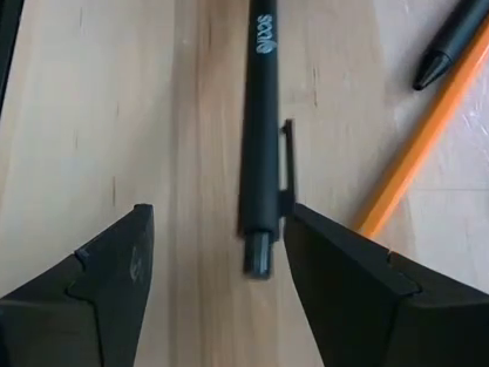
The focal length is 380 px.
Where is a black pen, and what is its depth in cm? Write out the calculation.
Position in the image: (464, 21)
Edge pixels: (455, 9), (480, 26)
Apparent size = sqrt((480 - 455)^2 + (26 - 9)^2) = 30 px
Actual size: about 1.1 cm
Depth = focal length * actual size / apparent size = 380 * 1.1 / 30 = 13.9 cm
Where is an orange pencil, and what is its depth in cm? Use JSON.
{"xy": [373, 216], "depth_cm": 11.7}
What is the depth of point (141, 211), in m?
0.100
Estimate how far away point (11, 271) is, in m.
0.120
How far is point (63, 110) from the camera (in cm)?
13.8
